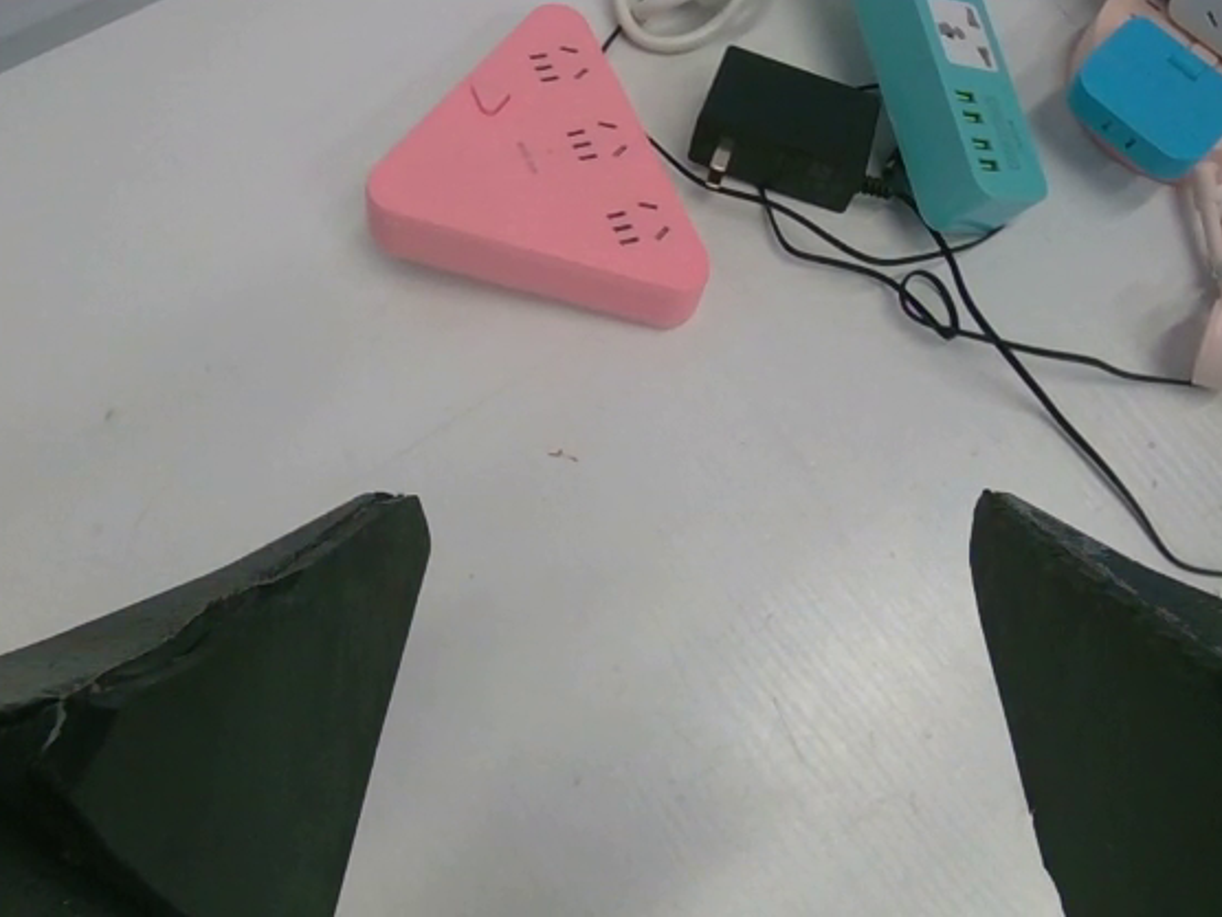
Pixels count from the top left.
For grasp planning: is the width of the black plug more than 10 cm? Write 1 for yes and 0 for no.
0
Does the teal power strip have to shift right or left so it's in the horizontal middle of the photo?
Left.
From the black plug near (787, 128) to the teal power strip near (946, 51): what is the 3D move in camera-relative left/right, up/down and forward/back?
Right by 6.5 cm / up by 3.1 cm / back by 0.5 cm.
